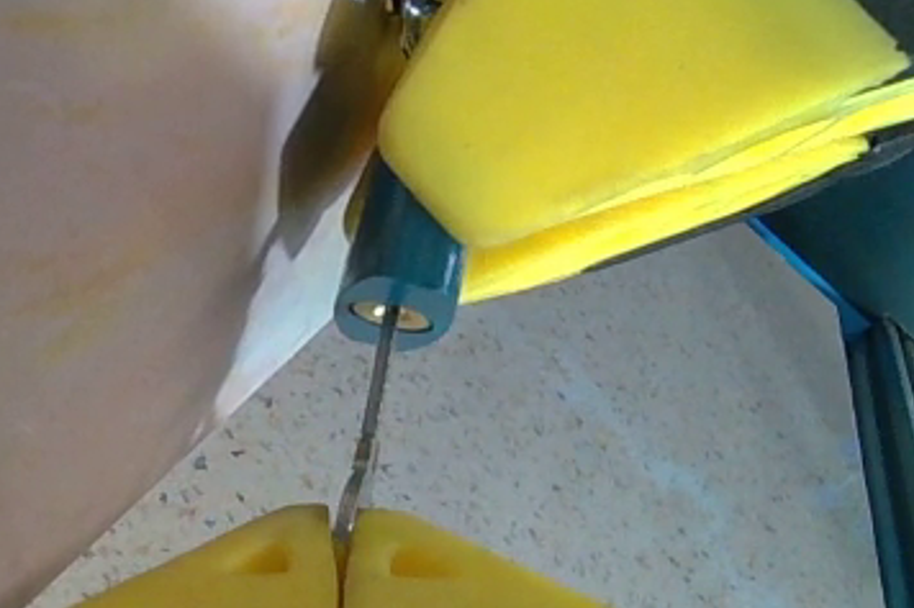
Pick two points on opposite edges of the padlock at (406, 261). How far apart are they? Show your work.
Physical size ~ 1.0 cm
Endpoints: (352, 248), (462, 275)
Size in the image = sqrt((462 - 352)**2 + (275 - 248)**2) = 113 px
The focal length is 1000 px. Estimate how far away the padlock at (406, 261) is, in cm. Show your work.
Depth = focal length * physical size / size in the image = 1000 * 1.0 / 113 = 8.8 cm
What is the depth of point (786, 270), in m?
0.616
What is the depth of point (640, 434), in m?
0.358
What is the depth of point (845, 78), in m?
0.079
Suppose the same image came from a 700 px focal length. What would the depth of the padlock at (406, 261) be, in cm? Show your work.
Depth = focal length * physical size / size in the image = 700 * 1.0 / 113 = 6.2 cm
